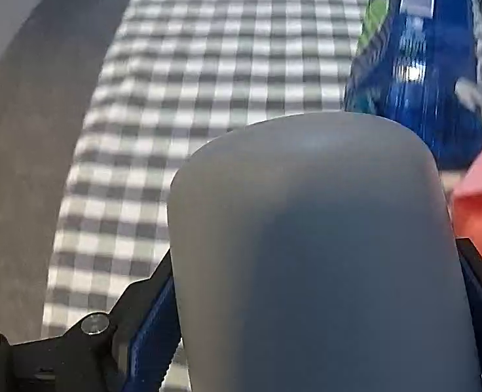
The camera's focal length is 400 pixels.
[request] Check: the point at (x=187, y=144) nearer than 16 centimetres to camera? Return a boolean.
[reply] False
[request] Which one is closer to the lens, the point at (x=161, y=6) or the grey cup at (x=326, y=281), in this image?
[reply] The grey cup at (x=326, y=281).
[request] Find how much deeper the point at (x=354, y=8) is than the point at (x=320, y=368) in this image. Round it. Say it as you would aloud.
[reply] Eighteen centimetres.
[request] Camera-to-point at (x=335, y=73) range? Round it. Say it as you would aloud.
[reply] Twenty-two centimetres.
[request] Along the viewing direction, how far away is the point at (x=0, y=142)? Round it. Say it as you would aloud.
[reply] Eighty-nine centimetres.
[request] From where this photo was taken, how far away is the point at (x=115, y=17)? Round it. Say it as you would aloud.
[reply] One hundred six centimetres.
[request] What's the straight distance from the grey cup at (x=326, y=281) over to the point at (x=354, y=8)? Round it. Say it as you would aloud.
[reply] Twenty-four centimetres.
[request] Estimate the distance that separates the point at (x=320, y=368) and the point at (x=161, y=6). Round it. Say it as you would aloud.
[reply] Twenty-seven centimetres.
